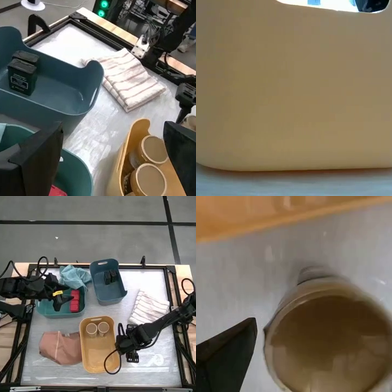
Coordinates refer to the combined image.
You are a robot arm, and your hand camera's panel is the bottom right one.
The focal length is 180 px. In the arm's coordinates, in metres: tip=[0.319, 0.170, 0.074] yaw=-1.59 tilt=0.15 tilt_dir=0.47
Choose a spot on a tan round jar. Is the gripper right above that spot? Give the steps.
Tan round jar: pixel (332, 334)
Spot straight below the gripper: (315, 324)
Offset right in the picture ≈ 0.007 m
Offset up in the picture ≈ 0.006 m (measured parallel to the ground, though from here the point appears below the landing spot)
Picture right, in the arm's axes = (cos(yaw), sin(yaw)) = (cos(-1.59), sin(-1.59)) = (-0.019, -1.000)
Picture up, in the arm's axes = (-sin(yaw), cos(yaw)) = (1.000, -0.019)
Move = offset right * picture right + offset up * picture up = 0.007 * (-0.019, -1.000) + 0.006 * (1.000, -0.019) = (0.006, -0.007) m
Target = tip + move = (0.319, 0.170) + (0.006, -0.007) = (0.325, 0.163) m
Length of the move = sqrt(0.006^2 + (-0.007)^2) = 0.009 m
Lined up (within 0.02 m)? 0.009 < 0.02, so yes
